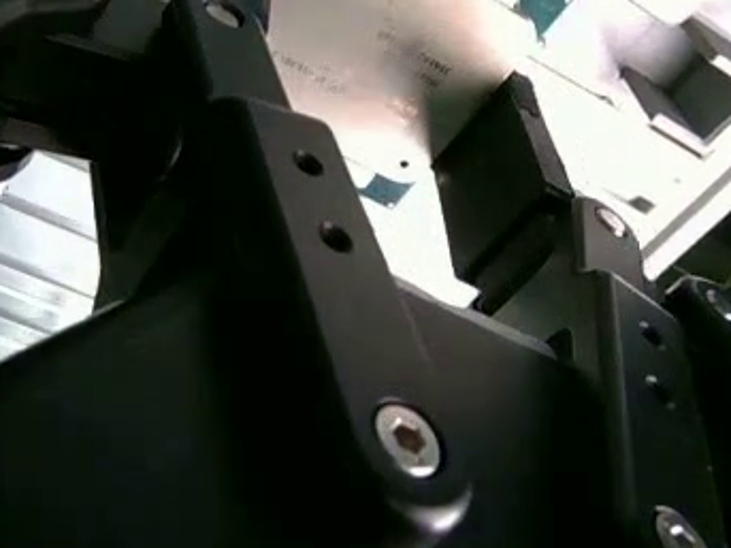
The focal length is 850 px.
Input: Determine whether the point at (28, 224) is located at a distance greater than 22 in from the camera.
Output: no
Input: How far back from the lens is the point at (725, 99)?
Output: ~0.36 m
